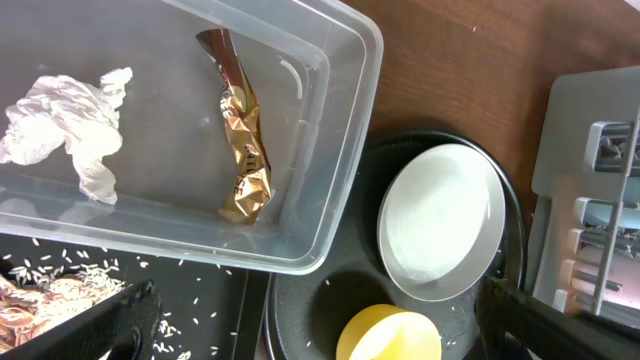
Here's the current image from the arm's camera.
Input: how far to the pale round plate @ (441, 219) from the fingertips
Measure in centimetres. Format: JSON
Output: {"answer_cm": 33.8}
Input: What distance is the gold-brown wrapper @ (250, 196) from the robot's fingertips? Measure in centimetres. Format: JSON
Output: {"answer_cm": 19.3}
Input: Sideways distance, fingertips to the white tissue @ (65, 113)? Measure in centimetres. Format: JSON Use signs: + is left.
Output: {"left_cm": 16.7}
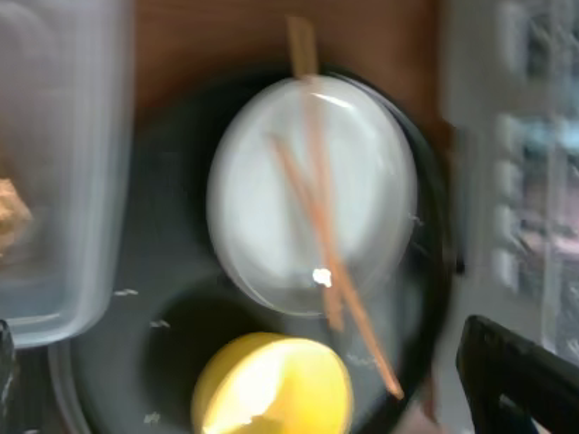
Input: how far to the pale round plate @ (262, 236) from the fingertips
Measure in centimetres. Format: JSON
Output: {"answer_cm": 26.2}
Input: What distance is the yellow bowl @ (272, 386) from the robot's fingertips? Measure in centimetres. Format: JSON
Output: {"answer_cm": 30.7}
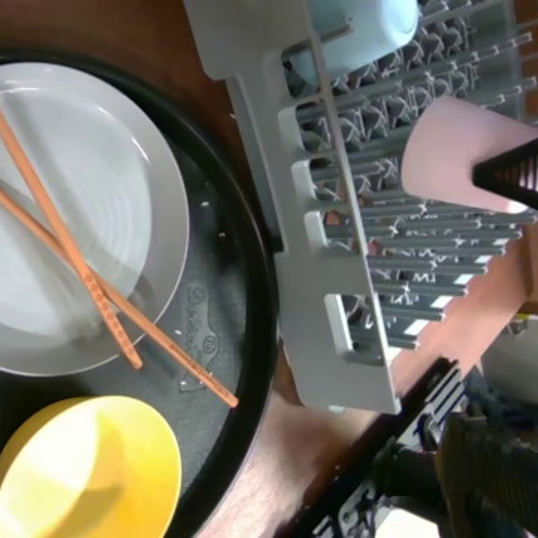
Input: how far to the yellow bowl @ (84, 484) from the fingertips
Measure in centimetres. Format: JSON
Output: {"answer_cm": 27.1}
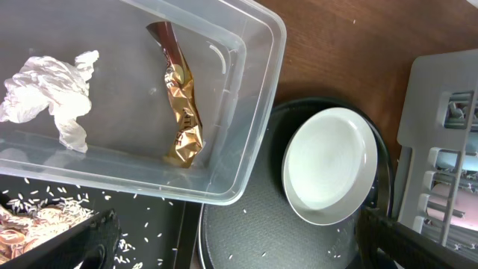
Input: how far to the pale round plate @ (329, 164) from the fingertips
Measure in centimetres. Format: JSON
Output: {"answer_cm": 33.9}
